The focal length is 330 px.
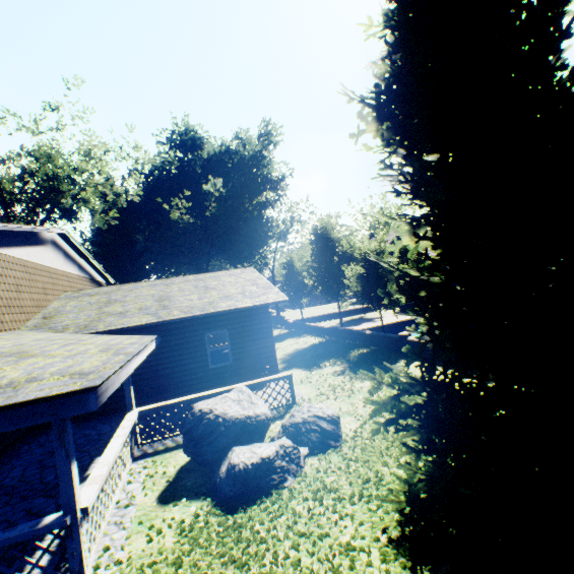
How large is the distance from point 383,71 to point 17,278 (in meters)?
15.4

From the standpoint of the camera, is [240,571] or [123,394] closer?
[240,571]

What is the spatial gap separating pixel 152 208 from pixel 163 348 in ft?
140

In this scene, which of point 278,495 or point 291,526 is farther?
point 278,495

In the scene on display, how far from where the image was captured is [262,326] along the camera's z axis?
15.6 meters

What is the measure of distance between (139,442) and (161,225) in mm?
39588

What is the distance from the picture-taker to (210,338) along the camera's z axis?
29.4 metres

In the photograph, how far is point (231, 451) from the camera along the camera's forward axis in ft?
23.4

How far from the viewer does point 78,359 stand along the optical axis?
6.66 meters

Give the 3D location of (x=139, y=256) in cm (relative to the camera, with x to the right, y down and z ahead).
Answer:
(-2323, -489, 5170)

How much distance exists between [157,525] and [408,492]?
4.64m

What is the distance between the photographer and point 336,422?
829 centimetres

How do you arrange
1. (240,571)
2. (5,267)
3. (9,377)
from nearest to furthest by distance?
(240,571) → (9,377) → (5,267)

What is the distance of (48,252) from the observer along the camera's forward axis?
54.9 feet

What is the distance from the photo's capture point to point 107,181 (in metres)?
37.4

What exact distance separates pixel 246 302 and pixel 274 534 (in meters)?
9.69

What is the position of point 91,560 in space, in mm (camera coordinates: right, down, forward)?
(-3130, 4387, 5441)

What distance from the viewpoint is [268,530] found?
17.9ft

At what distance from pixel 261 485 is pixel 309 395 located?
18.2ft

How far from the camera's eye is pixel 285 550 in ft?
16.2

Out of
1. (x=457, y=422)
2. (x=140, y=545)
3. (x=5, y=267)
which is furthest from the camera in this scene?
(x=5, y=267)

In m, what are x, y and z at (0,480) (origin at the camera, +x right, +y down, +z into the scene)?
(-7.81, 5.25, 9.20)

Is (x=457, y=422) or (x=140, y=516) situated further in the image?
(x=140, y=516)
